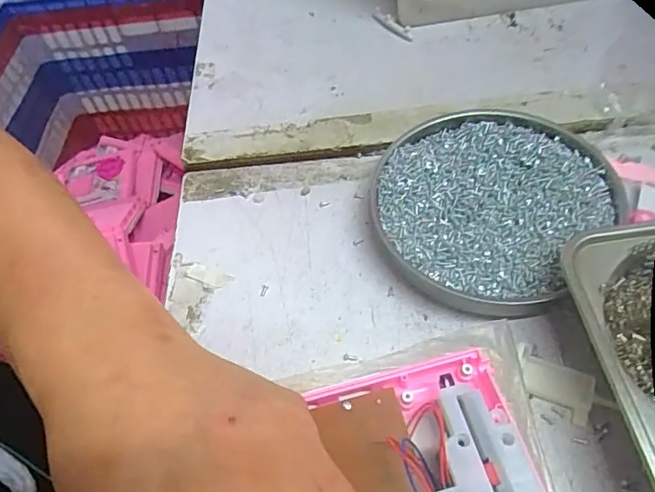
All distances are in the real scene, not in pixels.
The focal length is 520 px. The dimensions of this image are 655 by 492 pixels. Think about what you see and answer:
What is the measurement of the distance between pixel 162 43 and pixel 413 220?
95.0cm

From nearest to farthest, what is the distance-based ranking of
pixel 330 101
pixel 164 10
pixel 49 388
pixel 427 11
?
1. pixel 49 388
2. pixel 330 101
3. pixel 427 11
4. pixel 164 10

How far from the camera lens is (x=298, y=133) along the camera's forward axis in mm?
359

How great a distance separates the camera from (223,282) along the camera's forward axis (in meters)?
0.30

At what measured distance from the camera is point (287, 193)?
341mm

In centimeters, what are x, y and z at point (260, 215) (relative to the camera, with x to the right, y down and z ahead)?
(-4.3, -2.0, 33.3)

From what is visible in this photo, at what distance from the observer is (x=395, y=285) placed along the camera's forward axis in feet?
0.96

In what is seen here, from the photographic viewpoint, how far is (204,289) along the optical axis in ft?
1.00

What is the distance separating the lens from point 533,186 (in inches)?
11.71

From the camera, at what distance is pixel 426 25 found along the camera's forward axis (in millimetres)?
421

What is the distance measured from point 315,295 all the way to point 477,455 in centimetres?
13.0

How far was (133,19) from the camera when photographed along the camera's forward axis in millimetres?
1025

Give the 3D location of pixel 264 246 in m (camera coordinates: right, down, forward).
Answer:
(-0.039, 0.000, 0.318)

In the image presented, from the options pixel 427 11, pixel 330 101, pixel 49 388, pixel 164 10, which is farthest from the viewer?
pixel 164 10

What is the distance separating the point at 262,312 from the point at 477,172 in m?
0.15

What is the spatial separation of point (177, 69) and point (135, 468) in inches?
43.67

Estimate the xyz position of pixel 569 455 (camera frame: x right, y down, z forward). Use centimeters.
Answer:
(11.1, 9.6, 23.7)

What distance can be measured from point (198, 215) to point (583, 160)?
23.8 centimetres

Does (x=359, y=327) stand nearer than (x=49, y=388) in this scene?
No

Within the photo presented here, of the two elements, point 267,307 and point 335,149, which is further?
point 335,149

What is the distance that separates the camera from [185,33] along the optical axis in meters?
1.04

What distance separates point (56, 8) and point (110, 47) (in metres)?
0.12

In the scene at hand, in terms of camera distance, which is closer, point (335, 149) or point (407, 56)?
point (335, 149)
